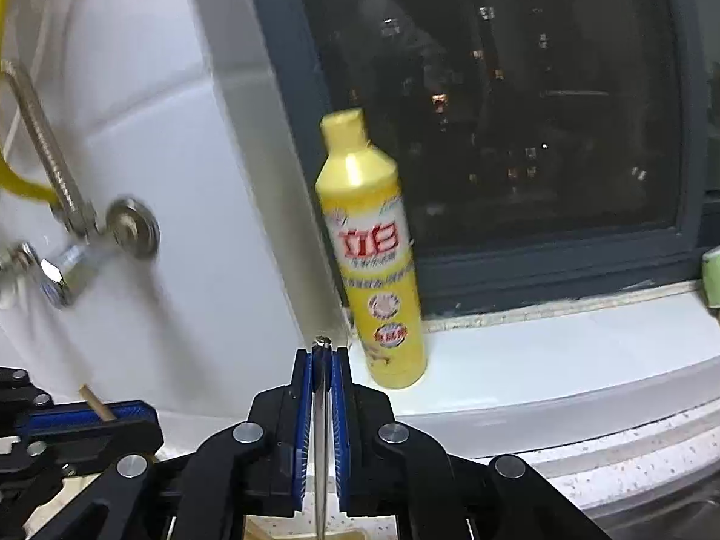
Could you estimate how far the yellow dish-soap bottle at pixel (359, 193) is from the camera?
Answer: 24.0cm.
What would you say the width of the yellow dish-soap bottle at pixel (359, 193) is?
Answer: 5.6cm.
